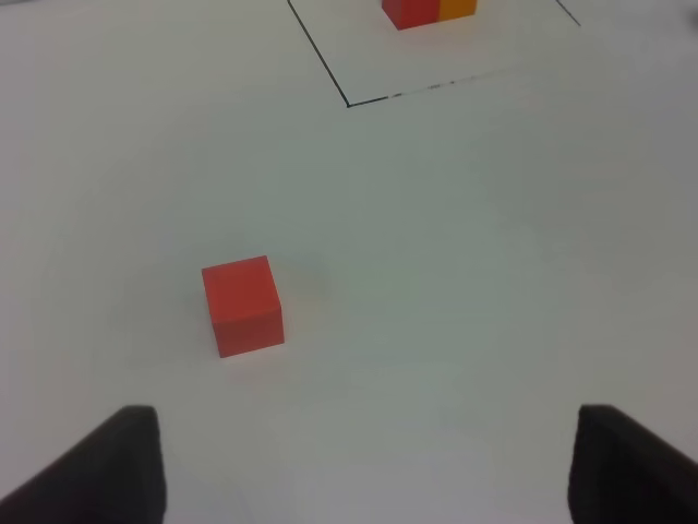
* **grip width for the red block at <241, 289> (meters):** 0.039
